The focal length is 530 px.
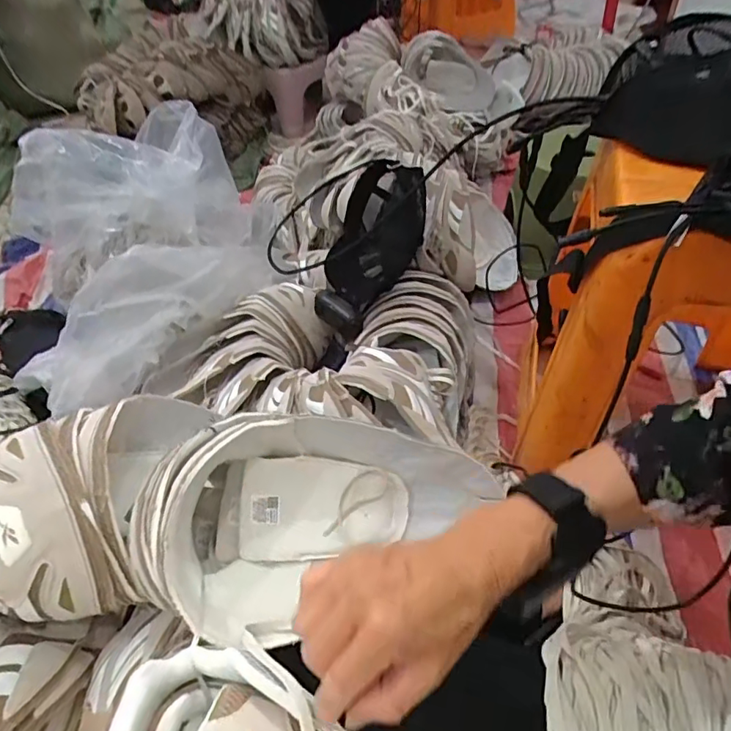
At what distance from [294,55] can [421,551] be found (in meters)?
1.46

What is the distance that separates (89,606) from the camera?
431 mm

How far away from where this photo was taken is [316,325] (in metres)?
0.89

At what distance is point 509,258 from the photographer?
40.15 inches

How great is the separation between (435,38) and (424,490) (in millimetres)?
924

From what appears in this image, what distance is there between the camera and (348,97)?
1220 mm

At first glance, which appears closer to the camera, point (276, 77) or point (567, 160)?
point (567, 160)

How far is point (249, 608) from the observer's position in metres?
0.41

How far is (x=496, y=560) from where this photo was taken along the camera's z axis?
0.947 ft

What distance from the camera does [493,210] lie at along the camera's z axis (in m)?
1.02

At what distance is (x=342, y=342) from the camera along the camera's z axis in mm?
959

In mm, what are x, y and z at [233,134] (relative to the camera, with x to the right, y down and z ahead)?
(-346, -607, 1387)

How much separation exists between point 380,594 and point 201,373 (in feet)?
1.94

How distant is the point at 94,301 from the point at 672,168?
0.71 metres

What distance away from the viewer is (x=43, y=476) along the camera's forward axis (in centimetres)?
41.9

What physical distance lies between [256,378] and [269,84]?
1.10 m

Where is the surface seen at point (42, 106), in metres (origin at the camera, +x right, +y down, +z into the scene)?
(-0.996, -0.800, 1.641)

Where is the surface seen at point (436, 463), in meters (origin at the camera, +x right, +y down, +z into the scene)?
(0.061, 0.083, 0.446)

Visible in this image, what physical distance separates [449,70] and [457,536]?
3.536 feet

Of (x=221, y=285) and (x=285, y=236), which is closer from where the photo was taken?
(x=221, y=285)

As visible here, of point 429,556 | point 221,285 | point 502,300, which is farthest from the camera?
point 502,300

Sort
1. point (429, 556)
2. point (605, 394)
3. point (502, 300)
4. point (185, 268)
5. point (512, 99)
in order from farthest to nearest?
point (512, 99) > point (502, 300) > point (185, 268) > point (605, 394) > point (429, 556)

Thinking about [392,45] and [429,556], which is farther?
[392,45]
